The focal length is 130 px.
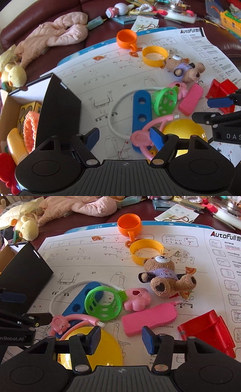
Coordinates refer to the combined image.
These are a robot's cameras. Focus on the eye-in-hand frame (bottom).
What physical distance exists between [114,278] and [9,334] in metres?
0.23

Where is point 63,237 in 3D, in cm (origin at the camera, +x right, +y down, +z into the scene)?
(-21.7, -21.6, 45.0)

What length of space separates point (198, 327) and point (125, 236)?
1.031 ft

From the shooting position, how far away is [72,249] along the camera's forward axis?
387 millimetres

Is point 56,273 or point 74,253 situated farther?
point 74,253

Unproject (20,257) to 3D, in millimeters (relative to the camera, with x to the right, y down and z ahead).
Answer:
(-218, -81, 229)

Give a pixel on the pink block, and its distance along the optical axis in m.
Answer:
(148, 318), 0.211 m

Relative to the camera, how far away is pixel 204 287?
9.57 inches

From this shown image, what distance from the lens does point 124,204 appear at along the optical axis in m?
0.67

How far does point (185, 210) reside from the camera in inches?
18.11

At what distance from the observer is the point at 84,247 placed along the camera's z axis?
0.38 metres

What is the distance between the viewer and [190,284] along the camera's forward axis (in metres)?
0.19

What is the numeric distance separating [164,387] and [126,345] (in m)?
0.17

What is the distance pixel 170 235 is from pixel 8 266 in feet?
1.38

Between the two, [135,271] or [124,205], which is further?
[124,205]

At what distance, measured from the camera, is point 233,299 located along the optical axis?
21.4cm

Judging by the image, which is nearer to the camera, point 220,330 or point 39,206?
point 220,330

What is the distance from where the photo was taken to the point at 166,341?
0.276ft
